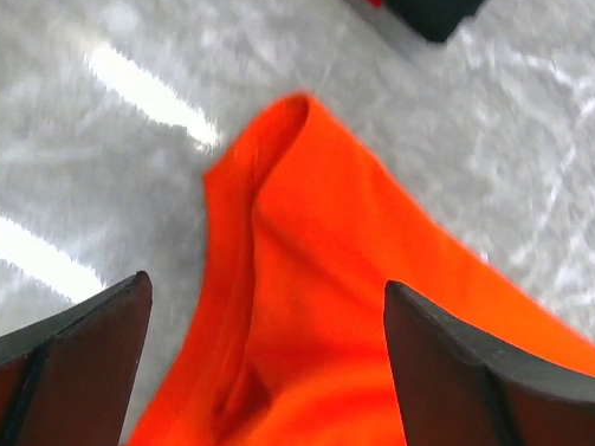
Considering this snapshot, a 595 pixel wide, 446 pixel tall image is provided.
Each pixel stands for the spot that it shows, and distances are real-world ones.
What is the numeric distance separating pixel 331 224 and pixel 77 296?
136mm

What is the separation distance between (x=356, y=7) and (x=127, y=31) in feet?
0.387

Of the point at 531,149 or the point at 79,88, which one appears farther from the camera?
the point at 531,149

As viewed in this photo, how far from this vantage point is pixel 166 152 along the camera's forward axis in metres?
0.231

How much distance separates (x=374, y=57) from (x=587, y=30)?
0.473 ft

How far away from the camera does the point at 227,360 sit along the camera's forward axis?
0.827ft

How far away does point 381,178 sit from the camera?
0.822ft

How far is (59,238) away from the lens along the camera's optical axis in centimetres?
22.3

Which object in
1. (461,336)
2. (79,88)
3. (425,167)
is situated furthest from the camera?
(425,167)

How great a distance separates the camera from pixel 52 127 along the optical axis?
0.704ft

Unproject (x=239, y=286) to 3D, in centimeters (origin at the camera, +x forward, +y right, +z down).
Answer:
(24.8, -3.1, 3.4)

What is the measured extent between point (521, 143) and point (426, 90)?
0.243 feet

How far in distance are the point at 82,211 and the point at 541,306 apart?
292 millimetres

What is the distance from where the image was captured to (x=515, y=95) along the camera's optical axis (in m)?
0.283

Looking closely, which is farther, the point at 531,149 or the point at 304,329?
the point at 531,149

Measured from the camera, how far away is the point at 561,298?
31.9 centimetres

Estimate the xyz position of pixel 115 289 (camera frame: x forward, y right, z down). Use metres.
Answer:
(0.129, -0.051, 0.019)

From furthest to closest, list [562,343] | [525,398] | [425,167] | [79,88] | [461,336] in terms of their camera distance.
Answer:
[562,343]
[425,167]
[79,88]
[461,336]
[525,398]

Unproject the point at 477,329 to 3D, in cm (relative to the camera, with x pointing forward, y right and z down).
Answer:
(10.2, 4.0, 2.4)

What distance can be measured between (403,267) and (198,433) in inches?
5.86

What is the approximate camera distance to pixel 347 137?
0.780ft

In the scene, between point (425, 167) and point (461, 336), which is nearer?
point (461, 336)

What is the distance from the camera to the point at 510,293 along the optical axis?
29.7 centimetres
